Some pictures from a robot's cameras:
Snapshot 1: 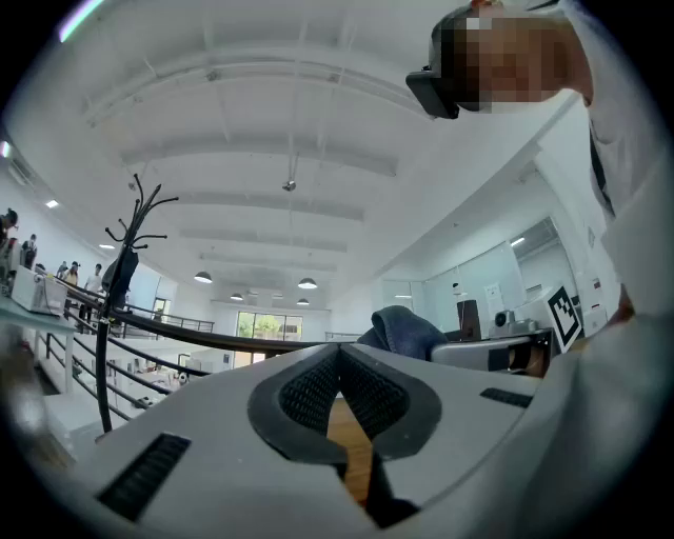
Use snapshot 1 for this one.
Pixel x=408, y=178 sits 293 centimetres from the camera.
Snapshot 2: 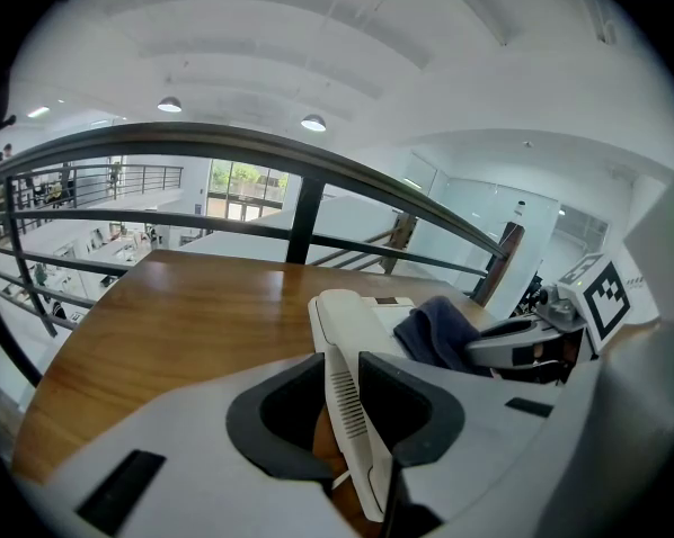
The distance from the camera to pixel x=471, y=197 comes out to 379 centimetres.
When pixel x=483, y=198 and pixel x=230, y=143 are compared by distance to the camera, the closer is pixel x=230, y=143.
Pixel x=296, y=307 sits 29 centimetres from the camera.
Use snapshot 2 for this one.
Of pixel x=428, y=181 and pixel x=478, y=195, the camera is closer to pixel x=478, y=195.
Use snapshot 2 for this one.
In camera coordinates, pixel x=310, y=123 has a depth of 337 centimetres.
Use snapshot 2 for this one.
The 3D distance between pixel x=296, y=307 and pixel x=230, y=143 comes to 38 centimetres.
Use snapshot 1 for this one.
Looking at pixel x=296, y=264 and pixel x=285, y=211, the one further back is pixel x=296, y=264.
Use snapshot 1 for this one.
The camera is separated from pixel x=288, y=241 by 537 centimetres.
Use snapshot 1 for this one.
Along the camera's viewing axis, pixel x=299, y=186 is 351 centimetres out.
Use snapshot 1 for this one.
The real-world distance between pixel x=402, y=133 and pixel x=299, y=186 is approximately 246 centimetres.
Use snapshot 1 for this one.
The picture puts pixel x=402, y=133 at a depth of 226 centimetres.
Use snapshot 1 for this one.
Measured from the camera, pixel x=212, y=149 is 218 centimetres away.
